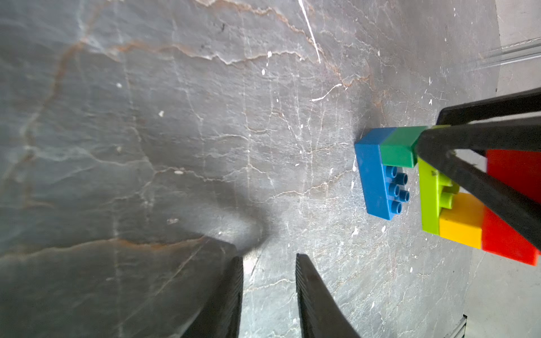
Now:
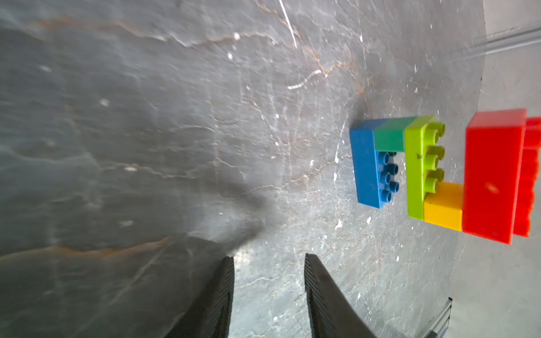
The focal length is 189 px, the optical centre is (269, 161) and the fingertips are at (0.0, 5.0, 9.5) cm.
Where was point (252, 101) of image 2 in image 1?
[280, 112]
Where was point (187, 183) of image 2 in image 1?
[223, 186]
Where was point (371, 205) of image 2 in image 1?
[380, 216]
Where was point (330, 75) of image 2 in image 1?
[350, 88]
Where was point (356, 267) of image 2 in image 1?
[370, 275]
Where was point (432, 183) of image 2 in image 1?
[448, 198]
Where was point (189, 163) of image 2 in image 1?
[226, 169]
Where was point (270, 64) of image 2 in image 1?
[297, 79]
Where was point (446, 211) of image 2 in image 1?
[463, 228]
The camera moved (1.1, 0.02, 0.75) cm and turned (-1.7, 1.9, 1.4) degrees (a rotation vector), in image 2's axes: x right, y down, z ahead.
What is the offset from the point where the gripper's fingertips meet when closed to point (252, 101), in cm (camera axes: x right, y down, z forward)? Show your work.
Match in image 1: (280, 112)
Lens distortion: small
With the camera's turn undone = (280, 112) rotated by (1.7, -1.9, -1.4) degrees = (273, 106)
Disparity in x = 273 − 252 = 21 px
Pixels from centre = 273 − 269 = 4 px
Depth = (focal length × move right − pixels from centre × move ahead) / disparity = (189 × 1.1 − 4 × 0.75) / 21 = (207.9 − 3) / 21 = 204.9 / 21 = 9.8 cm
Right of the camera ≈ -0.9 cm
Down from the camera ≈ -2.9 cm
Offset = (right, down, depth) − fingertips = (-0.9, -2.9, 9.8) − (0.0, 5.0, 9.5) = (-0.9, -7.9, 0.3) cm
Is that point where the fingertips would close? no
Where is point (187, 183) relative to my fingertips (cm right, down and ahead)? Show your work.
Match in image 1: (223, 186)
Lens distortion: small
With the camera's turn undone = (223, 186) rotated by (1.7, -1.9, -1.4) degrees = (217, 182)
Disparity in x = 217 − 187 = 30 px
Pixels from centre = 217 − 269 = -52 px
Depth = (focal length × move right − pixels from centre × move ahead) / disparity = (189 × 1.1 − (-52) × 0.75) / 30 = (207.9 − (-39)) / 30 = 246.9 / 30 = 8.2 cm
Right of the camera = (x − centre x) × depth / focal length = (187 − 269) × 8.2 / 189 = -3.6 cm
Down from the camera = (y − centre y) × depth / focal length = (183 − 161) × 8.2 / 189 = 1.0 cm
Offset = (right, down, depth) − fingertips = (-3.6, 1.0, 8.2) − (0.0, 5.0, 9.5) = (-3.6, -4.0, -1.3) cm
Is that point where the fingertips would close? no
